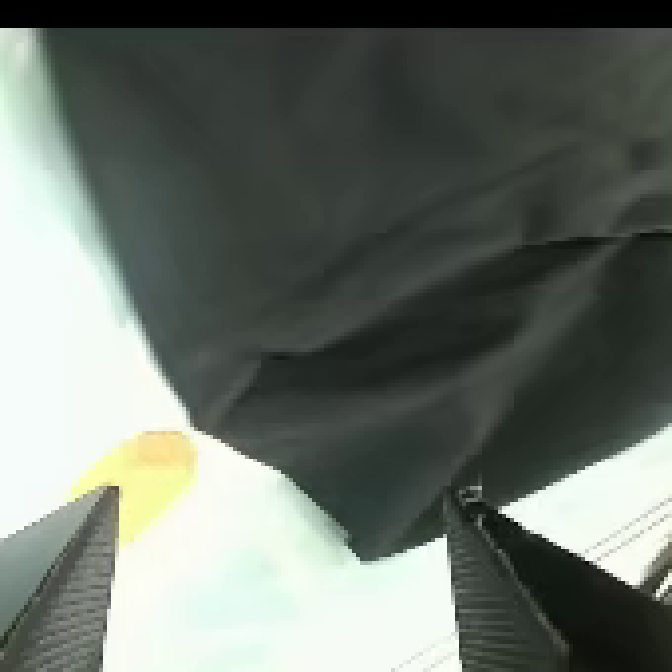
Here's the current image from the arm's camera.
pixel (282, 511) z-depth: 0.295 metres
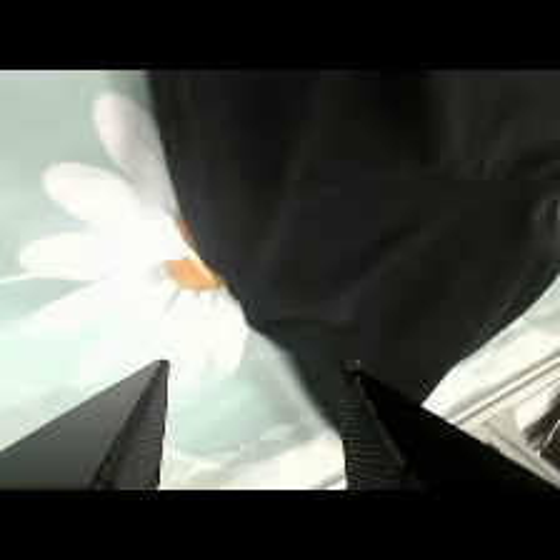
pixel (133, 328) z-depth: 0.195 metres
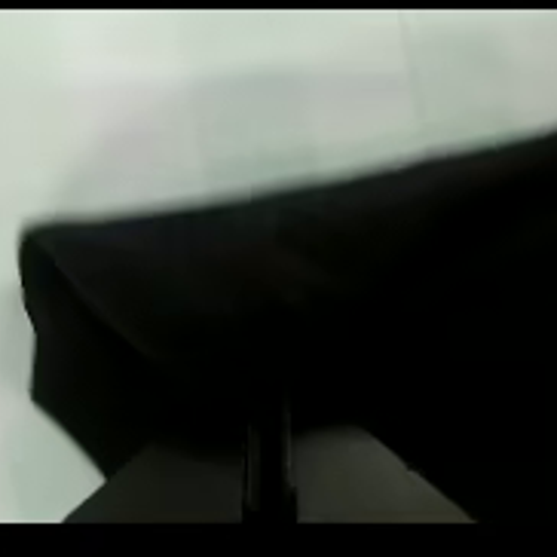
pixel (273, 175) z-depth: 0.252 metres
